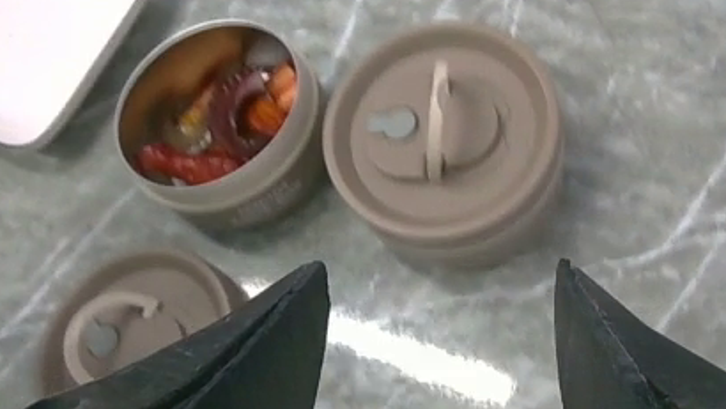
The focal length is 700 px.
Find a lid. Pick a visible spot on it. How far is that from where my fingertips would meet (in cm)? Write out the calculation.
Where the fingertips would meet: at (436, 282), depth: about 14.9 cm
Lid: at (441, 137), depth: about 33.1 cm
Forward = object depth - fingertip depth = 33.1 - 14.9 = 18.2 cm
Right of the fingertips: about -0.4 cm
Down from the fingertips: about -4.6 cm
Distance = sqrt(forward^2 + right^2 + down^2) = sqrt(18.2^2 + (-0.4)^2 + (-4.6)^2) = 18.8 cm
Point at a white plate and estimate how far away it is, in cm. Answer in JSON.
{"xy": [6, 22], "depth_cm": 49.3}
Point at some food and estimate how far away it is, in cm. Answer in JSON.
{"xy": [241, 107], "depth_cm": 39.3}
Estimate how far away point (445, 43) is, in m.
0.355
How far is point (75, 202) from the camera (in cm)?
43.6
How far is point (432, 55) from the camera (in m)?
0.356
